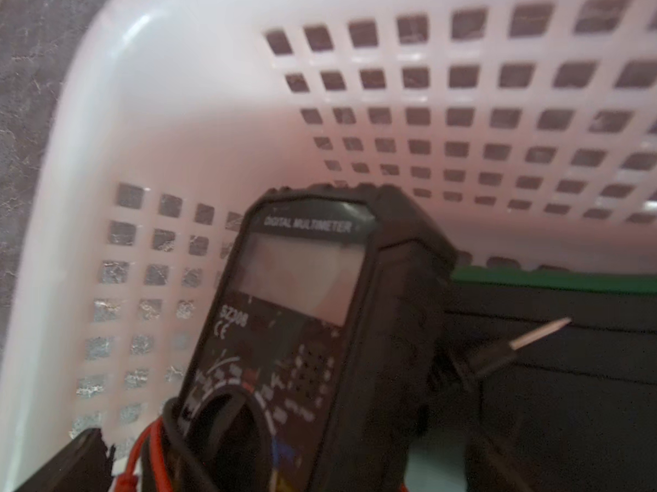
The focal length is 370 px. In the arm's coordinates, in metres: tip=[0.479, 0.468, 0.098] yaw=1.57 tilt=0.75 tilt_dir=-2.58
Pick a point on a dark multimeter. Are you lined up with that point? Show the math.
Dark multimeter: at (303, 390)
Going straight down, the gripper lands at: (283, 451)
Gap right in the image ≈ 0.012 m
Gap up in the image ≈ 0.018 m
Image right, in the arm's axes = (cos(yaw), sin(yaw)) = (cos(1.57), sin(1.57)) = (0.001, 1.000)
Image up, in the arm's axes = (-sin(yaw), cos(yaw)) = (-1.000, 0.001)
Move = gap right * image right + gap up * image up = 0.012 * (0.001, 1.000) + 0.018 * (-1.000, 0.001) = (-0.018, 0.012) m
Goal = tip + move = (0.479, 0.468) + (-0.018, 0.012) = (0.461, 0.480) m
Distance to move = sqrt((-0.018)^2 + 0.012^2) = 0.022 m
Lined up (within 0.02 m)? 0.022 >= 0.02, so no
